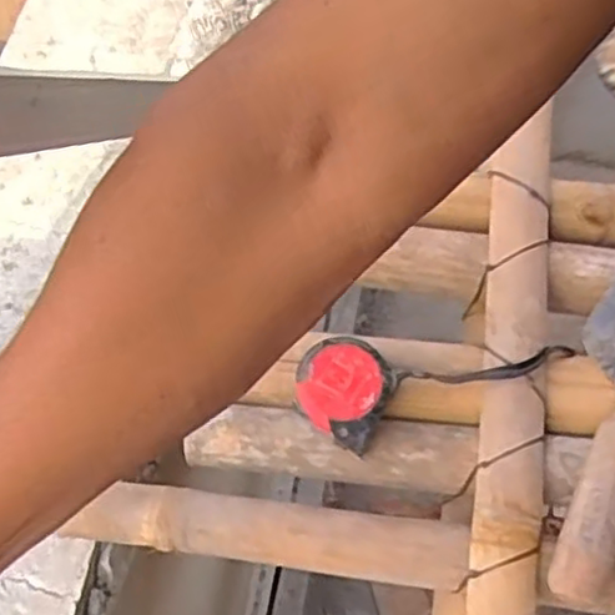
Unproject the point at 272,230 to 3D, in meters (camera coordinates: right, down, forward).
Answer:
(-0.013, -0.028, 0.286)

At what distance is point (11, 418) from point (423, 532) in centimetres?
31.7

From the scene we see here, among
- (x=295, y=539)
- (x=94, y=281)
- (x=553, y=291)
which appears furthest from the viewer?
(x=553, y=291)

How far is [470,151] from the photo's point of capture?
0.268m

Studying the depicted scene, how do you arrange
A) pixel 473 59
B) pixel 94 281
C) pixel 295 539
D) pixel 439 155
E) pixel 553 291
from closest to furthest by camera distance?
pixel 473 59
pixel 439 155
pixel 94 281
pixel 295 539
pixel 553 291

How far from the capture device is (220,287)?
0.291 m

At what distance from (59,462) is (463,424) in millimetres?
340

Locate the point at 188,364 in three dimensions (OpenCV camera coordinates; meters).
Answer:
(-0.046, 0.022, 0.306)

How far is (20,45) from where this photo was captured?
158.0 centimetres

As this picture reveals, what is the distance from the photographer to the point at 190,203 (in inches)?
11.13

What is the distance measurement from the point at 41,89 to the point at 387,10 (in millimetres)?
151

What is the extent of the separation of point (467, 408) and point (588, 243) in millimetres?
179

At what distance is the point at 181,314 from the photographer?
0.961 feet

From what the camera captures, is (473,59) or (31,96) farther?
(31,96)

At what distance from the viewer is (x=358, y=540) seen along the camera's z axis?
1.754 ft

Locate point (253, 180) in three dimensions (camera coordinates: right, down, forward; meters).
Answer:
(-0.019, -0.046, 0.283)

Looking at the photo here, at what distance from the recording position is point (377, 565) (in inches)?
21.09

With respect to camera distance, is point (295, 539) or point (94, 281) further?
point (295, 539)

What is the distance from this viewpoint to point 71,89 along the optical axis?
323mm

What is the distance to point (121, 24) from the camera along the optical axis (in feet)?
5.465

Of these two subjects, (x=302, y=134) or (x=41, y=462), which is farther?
(x=41, y=462)

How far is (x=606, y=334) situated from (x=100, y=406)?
0.394 metres

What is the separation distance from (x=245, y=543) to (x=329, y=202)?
328 mm
